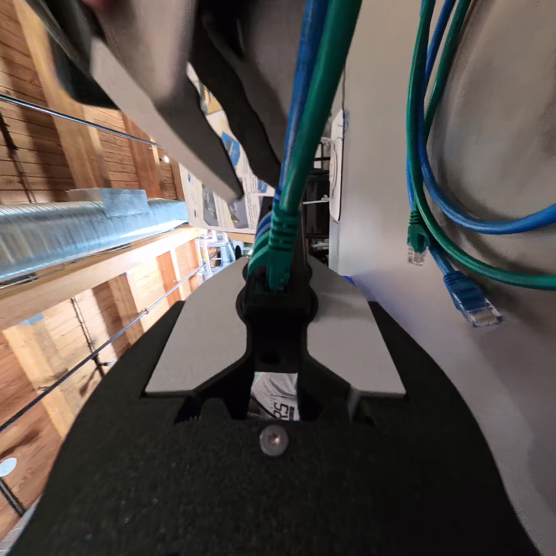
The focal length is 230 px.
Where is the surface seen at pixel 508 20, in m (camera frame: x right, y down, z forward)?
(0.107, -0.119, 0.108)

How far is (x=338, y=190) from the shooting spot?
52.9cm

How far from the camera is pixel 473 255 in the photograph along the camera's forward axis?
133mm

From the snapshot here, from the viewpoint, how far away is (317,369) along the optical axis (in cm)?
6.8

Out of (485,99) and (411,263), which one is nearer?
(485,99)

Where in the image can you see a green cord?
[281,240]

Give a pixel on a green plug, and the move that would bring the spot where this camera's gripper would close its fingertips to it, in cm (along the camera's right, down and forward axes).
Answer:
(416, 237), offset (10.0, -1.9, 2.3)

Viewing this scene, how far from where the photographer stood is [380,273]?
0.285m

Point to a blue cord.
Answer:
[261,225]

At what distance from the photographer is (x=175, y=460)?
0.046 m

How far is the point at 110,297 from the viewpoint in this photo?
10.922 feet

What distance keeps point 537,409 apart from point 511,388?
1.3 cm

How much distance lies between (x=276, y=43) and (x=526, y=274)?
0.143 meters

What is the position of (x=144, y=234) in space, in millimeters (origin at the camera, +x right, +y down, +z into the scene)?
(-1621, -532, 2830)

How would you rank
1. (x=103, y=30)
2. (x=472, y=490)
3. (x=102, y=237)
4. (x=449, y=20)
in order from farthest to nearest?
(x=102, y=237), (x=449, y=20), (x=103, y=30), (x=472, y=490)

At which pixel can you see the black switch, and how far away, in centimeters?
(275, 325), 8.6 centimeters

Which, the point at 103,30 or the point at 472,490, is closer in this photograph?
the point at 472,490

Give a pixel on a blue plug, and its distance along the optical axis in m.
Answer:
(469, 301), 0.121 m

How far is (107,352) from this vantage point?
324.0cm

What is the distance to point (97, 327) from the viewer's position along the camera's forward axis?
3.105 m

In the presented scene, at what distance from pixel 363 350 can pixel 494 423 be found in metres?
0.112
